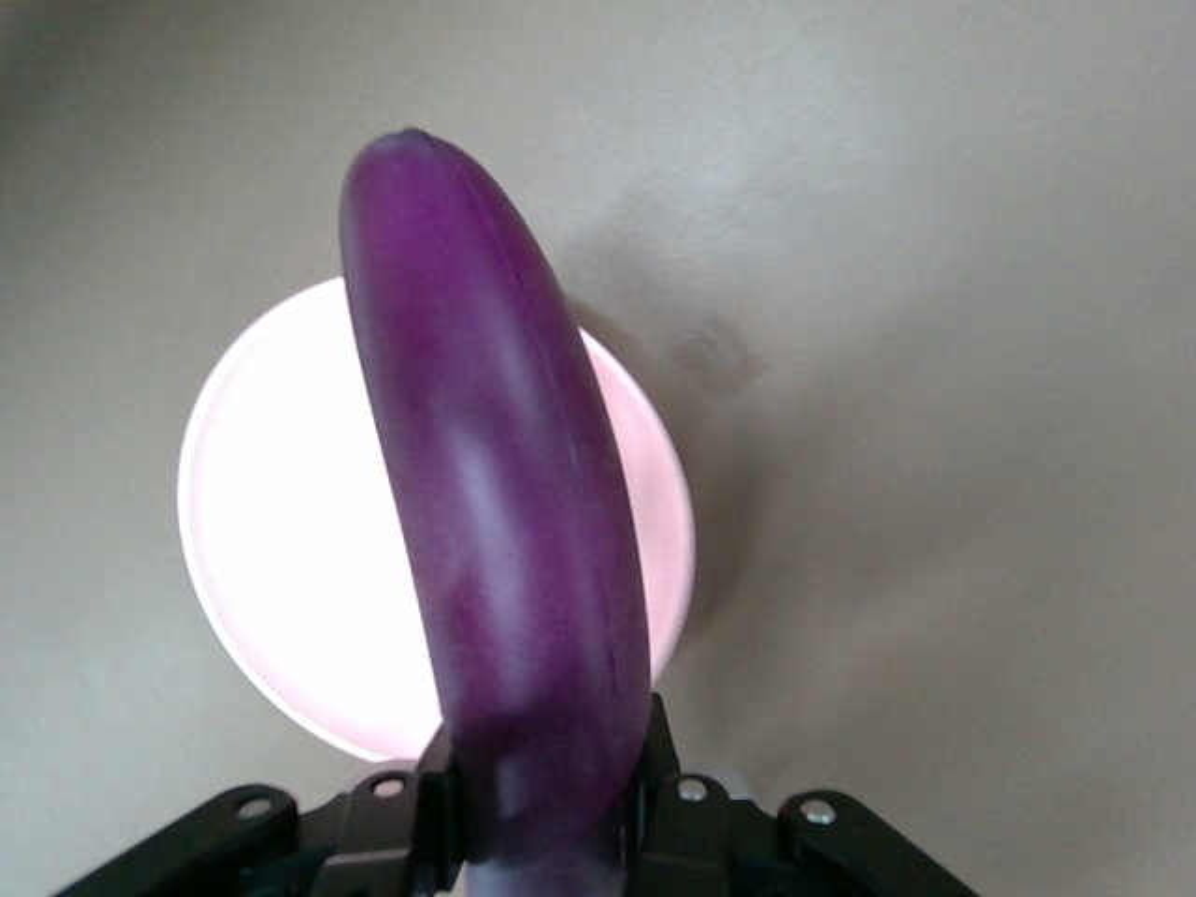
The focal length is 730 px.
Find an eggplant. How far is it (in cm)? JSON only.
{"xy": [496, 438], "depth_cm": 10.5}
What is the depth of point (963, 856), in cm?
29.7
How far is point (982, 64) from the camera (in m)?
0.237
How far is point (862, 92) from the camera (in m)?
0.243
